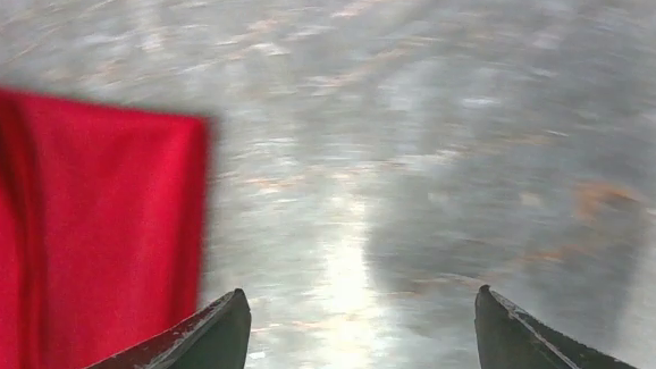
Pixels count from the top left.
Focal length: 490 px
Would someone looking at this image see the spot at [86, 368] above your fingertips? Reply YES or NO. NO
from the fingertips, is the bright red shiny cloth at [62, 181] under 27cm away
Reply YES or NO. YES
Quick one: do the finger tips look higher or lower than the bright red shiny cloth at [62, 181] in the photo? lower
